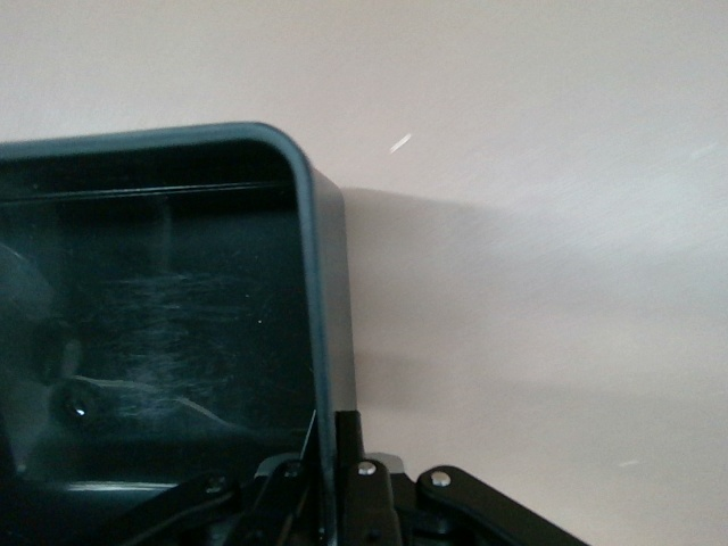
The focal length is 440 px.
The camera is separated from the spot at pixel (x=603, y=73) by 7.9 in.
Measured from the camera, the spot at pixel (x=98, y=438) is 9.7 in away.
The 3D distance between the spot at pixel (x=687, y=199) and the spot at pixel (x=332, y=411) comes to 7.6 in.
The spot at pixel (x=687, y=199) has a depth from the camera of 8.1 in.
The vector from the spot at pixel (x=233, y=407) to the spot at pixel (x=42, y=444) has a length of 4.7 in.
